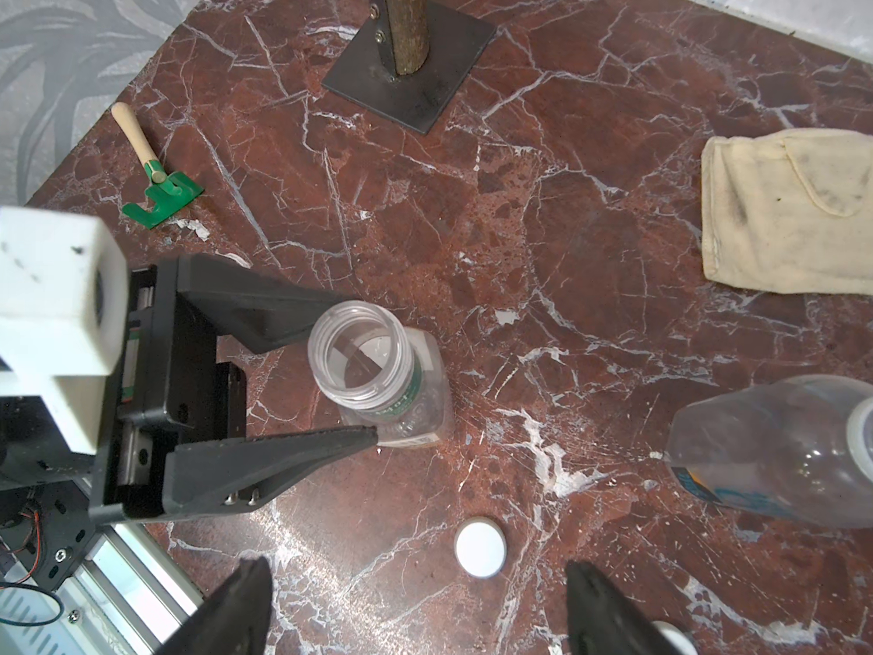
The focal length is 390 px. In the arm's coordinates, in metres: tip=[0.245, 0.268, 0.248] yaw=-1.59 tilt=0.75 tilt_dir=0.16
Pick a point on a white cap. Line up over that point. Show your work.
White cap: pixel (479, 542)
Where the gripper would land: (463, 503)
Error right in the picture: about 0.012 m
Error up in the picture: about -0.026 m
Picture right, in the arm's axes = (cos(yaw), sin(yaw)) = (cos(-1.59), sin(-1.59)) = (-0.019, -1.000)
Picture up, in the arm's axes = (-sin(yaw), cos(yaw)) = (1.000, -0.019)
Move = error right * picture right + error up * picture up = 0.012 * (-0.019, -1.000) + (-0.026) * (1.000, -0.019) = (-0.026, -0.012) m
New position = tip + move = (0.245, 0.268) + (-0.026, -0.012) = (0.219, 0.256) m
Distance to move = sqrt((-0.026)^2 + (-0.012)^2) = 0.029 m
Lined up to begin with (within 0.02 m)? 0.029 >= 0.02, so no
